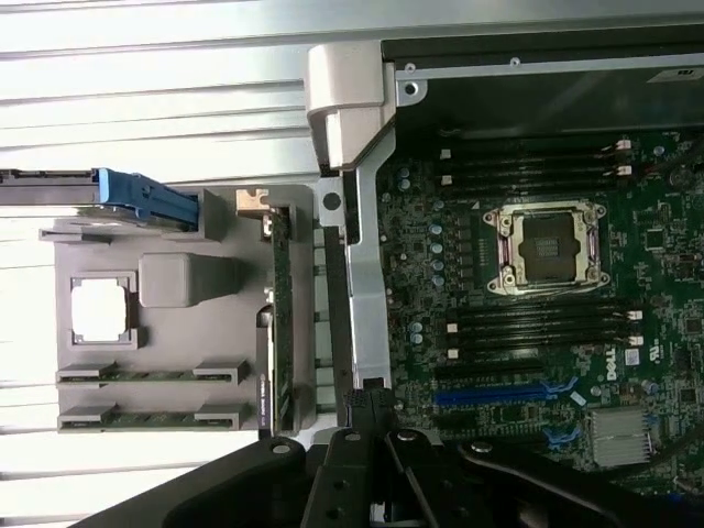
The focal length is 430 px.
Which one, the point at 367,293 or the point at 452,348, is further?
the point at 452,348

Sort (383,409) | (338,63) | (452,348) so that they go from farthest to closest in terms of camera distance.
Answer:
(452,348) > (338,63) > (383,409)

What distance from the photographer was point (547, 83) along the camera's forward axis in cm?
23.1

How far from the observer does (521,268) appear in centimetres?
34.9

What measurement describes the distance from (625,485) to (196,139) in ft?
1.536

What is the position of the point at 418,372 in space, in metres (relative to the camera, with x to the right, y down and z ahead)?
(0.055, 0.084, 0.354)

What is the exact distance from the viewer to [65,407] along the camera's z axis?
365 millimetres

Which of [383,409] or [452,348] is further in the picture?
[452,348]

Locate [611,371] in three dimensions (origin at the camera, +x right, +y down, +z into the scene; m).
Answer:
(0.217, 0.085, 0.357)

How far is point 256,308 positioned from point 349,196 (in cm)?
17.7

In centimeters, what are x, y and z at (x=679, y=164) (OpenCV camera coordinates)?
(27.3, -8.7, 35.5)

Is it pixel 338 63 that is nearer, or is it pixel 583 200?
pixel 338 63

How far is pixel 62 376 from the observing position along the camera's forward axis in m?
0.343

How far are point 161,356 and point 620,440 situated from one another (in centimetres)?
38.8

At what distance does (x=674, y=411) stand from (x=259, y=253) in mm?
373

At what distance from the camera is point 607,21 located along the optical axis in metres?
0.371

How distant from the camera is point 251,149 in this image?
37.1 cm

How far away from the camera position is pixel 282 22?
370 mm

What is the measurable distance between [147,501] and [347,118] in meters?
0.174

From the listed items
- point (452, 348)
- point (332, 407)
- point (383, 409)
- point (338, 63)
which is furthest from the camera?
point (332, 407)

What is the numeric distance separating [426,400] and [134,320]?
251 mm

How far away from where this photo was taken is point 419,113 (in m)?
0.286

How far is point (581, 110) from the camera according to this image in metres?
0.299
